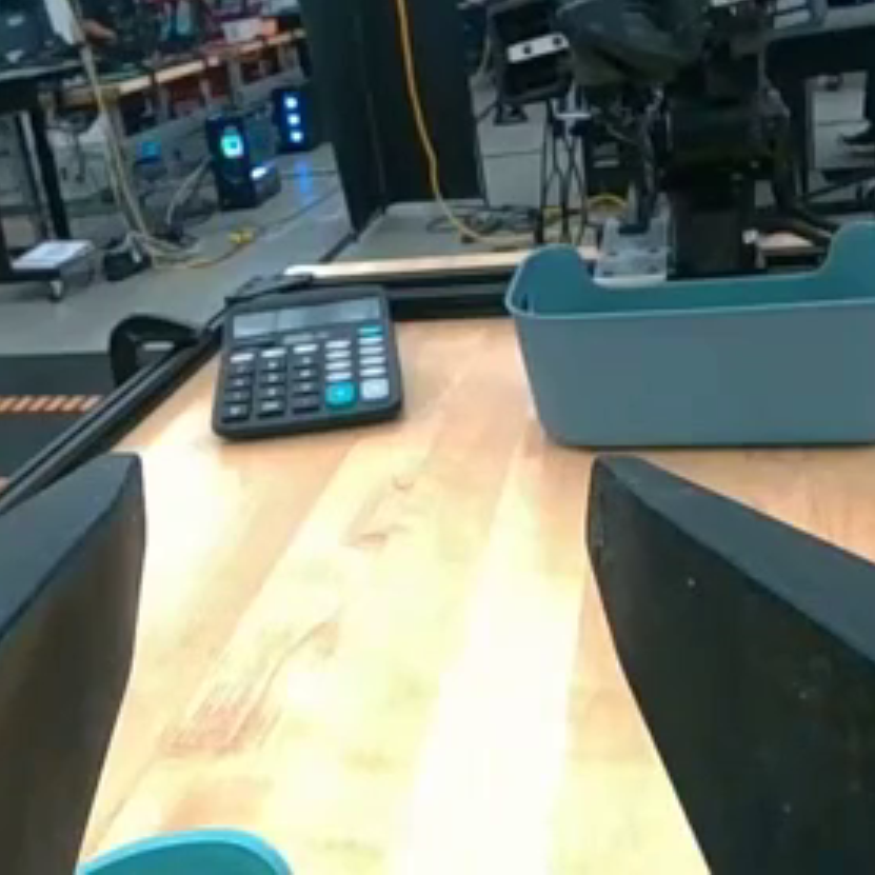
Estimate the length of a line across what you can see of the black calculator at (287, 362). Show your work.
True size ≈ 11.4 cm
Opposite edges: (222, 371), (394, 350)
Size in pixels = √((394 - 222)² + (371 - 350)²) = 173 px
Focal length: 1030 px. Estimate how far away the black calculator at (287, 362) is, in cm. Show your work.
Depth = focal length · true size / size in pixels = 1030 · 11.4 / 173 = 67.9 cm
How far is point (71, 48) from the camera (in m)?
5.189
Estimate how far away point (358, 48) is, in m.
4.645
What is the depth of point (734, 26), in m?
0.553
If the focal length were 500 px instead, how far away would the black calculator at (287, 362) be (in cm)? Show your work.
Depth = focal length · true size / size in pixels = 500 · 11.4 / 173 = 32.9 cm
